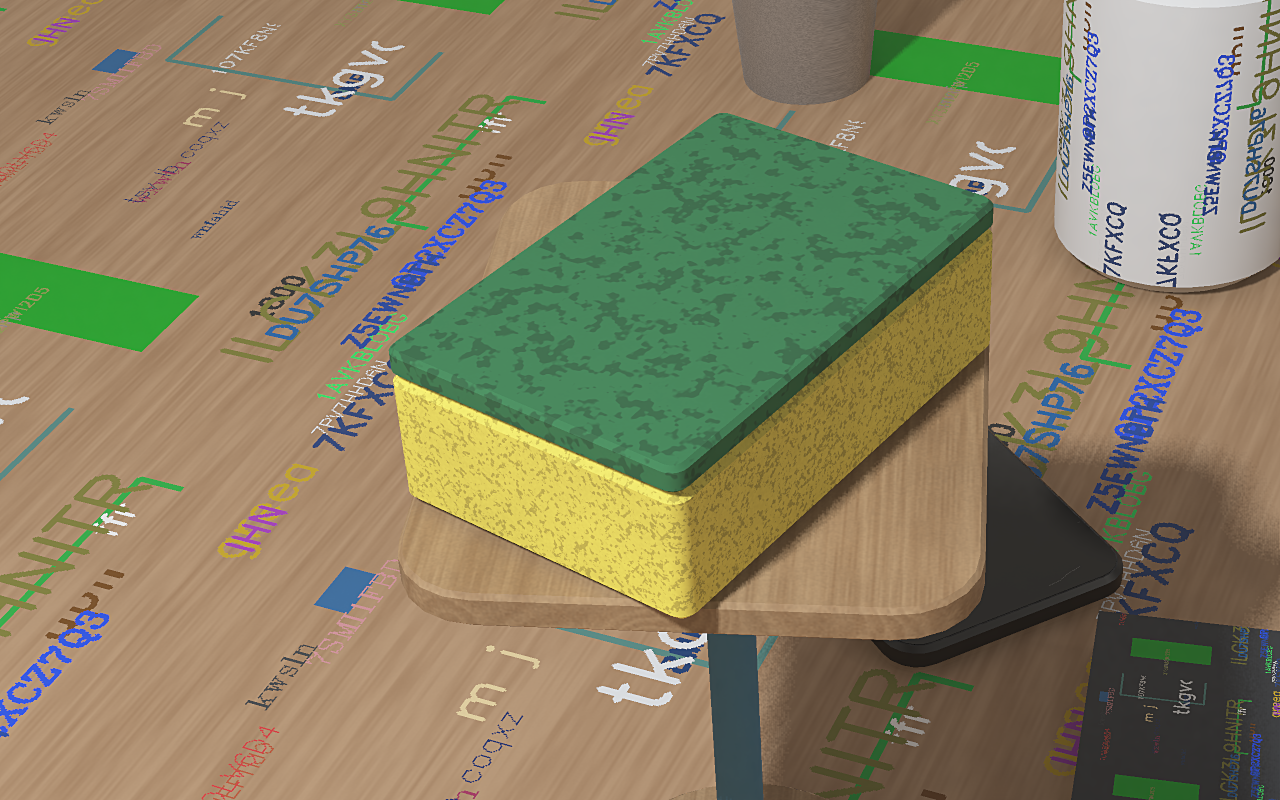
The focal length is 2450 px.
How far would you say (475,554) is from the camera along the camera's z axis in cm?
47.0

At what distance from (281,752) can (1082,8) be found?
0.345 metres

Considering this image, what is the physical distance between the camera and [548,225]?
1.855ft

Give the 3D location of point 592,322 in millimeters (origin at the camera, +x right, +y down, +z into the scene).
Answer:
(-9, -15, 467)

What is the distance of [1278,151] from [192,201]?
1.285ft

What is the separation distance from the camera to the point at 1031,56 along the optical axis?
963 millimetres

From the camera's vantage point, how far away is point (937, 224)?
1.600 ft

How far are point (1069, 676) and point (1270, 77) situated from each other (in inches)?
8.63

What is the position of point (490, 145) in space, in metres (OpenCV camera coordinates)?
(-0.057, -0.097, 0.933)

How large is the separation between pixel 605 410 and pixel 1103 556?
0.298 meters

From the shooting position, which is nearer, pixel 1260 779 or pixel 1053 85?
pixel 1260 779

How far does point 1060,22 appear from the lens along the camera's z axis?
984 mm

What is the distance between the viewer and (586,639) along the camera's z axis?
0.701 meters

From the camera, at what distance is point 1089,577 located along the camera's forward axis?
0.697m

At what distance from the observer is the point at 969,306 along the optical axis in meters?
0.499

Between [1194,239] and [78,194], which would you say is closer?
[1194,239]

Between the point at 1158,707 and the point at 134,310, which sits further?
the point at 134,310

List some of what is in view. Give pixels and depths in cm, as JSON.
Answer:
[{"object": "sponge", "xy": [695, 357], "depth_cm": 45.6}]
